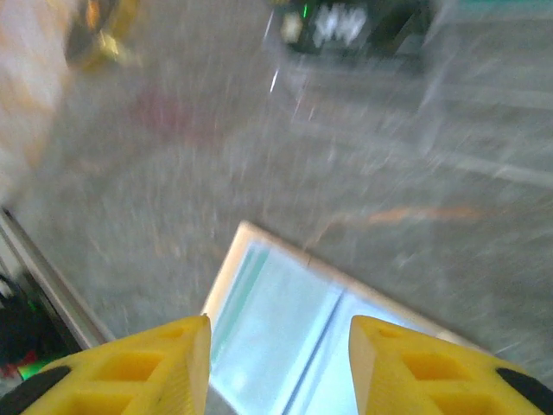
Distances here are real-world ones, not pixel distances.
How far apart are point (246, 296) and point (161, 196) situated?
0.456 feet

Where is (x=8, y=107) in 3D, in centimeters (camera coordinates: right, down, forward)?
(-43.3, -15.5, 53.4)

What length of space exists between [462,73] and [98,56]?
44.8 cm

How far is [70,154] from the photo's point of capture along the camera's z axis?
44.5cm

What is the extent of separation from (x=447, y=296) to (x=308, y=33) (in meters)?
0.156

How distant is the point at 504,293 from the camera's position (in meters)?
0.148

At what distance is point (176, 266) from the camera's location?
0.273 metres

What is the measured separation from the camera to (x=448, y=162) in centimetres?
17.5

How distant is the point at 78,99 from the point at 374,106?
1.466ft

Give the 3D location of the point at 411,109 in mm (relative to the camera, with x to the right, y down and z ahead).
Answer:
(76, -55, 193)

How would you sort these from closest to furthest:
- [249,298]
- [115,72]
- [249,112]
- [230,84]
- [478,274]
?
[478,274] → [249,298] → [249,112] → [230,84] → [115,72]

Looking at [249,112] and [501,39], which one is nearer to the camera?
[501,39]

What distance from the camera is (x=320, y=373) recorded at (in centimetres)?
18.3

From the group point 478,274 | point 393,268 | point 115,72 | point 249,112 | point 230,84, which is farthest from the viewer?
point 115,72

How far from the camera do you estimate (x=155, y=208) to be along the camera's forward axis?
1.011ft

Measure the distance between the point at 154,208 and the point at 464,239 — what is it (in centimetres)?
25.2

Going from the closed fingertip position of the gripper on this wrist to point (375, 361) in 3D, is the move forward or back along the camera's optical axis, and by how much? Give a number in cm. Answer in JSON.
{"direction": "back", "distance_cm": 2.4}

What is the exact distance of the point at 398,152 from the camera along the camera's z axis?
0.192 meters

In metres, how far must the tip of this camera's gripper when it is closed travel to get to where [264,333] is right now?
0.124

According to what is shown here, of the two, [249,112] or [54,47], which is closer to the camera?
[249,112]

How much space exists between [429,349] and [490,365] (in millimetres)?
11

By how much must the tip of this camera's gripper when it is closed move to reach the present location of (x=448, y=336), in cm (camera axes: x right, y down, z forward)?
(7.8, 2.6, 6.2)

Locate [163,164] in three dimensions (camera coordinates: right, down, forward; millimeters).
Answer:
(-110, -38, 318)

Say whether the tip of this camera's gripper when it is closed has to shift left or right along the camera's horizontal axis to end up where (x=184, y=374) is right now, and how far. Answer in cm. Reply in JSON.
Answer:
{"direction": "left", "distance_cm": 2.0}

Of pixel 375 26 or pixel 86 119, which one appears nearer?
pixel 375 26

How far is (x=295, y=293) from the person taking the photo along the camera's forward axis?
204 mm

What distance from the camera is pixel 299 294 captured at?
203mm
